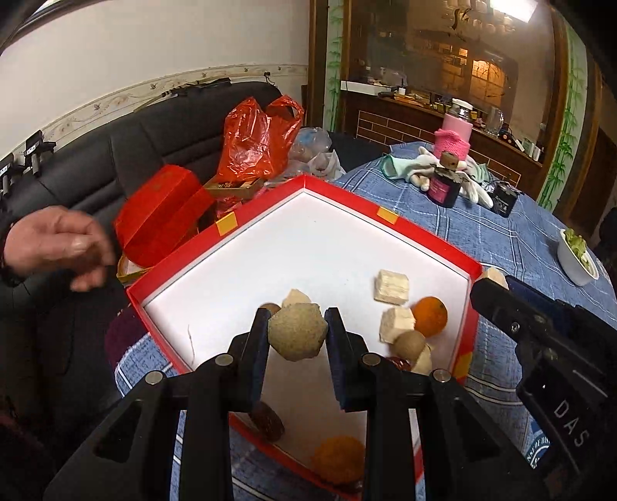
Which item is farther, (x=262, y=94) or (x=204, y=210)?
(x=262, y=94)

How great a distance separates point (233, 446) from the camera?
112mm

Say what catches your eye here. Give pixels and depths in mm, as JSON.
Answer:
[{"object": "tan faceted ball", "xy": [298, 336], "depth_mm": 100}]

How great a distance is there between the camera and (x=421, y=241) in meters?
0.25

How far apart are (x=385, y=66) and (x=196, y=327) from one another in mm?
1605

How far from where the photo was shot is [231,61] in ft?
3.27

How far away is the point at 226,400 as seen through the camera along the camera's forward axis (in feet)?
0.21

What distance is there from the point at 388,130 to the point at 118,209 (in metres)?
1.33

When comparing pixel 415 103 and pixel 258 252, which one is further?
pixel 415 103

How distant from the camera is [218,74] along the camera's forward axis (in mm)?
991

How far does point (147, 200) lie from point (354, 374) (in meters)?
0.75

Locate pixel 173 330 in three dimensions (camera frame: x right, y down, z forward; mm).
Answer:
(-104, 65, 173)

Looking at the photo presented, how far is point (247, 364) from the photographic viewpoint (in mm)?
77

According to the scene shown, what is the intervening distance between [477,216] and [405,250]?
21.4cm

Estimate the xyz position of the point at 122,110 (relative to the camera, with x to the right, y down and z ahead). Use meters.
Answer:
(-0.789, -0.647, 0.711)

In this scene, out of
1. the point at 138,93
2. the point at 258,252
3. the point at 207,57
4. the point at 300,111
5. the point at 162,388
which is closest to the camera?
the point at 162,388

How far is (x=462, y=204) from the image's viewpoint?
1.162 feet

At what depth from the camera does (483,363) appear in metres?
0.15
